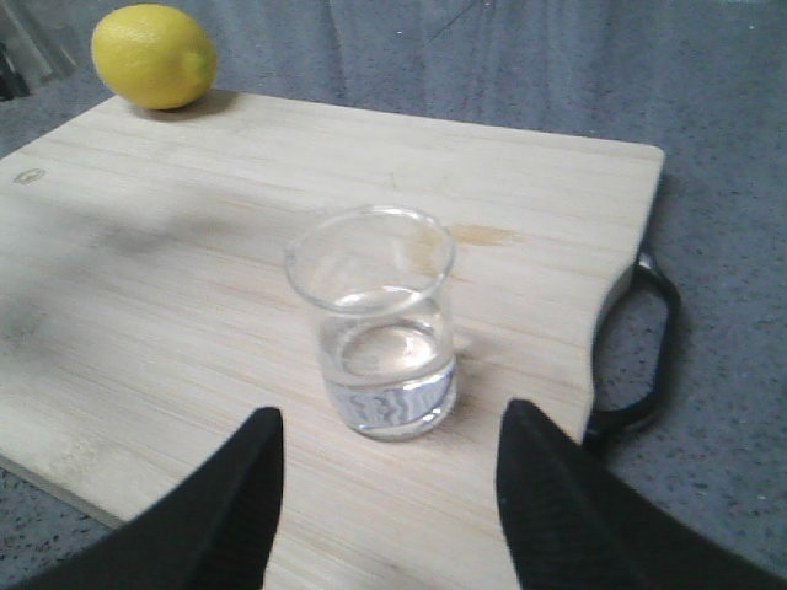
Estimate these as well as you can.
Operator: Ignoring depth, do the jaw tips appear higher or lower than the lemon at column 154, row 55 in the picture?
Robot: lower
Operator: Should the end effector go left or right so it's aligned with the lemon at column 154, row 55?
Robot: left
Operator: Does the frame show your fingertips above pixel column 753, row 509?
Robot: yes
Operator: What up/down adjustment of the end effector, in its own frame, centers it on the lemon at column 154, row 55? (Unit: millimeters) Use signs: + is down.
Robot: -70
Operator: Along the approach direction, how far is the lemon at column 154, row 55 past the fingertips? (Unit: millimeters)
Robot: 294
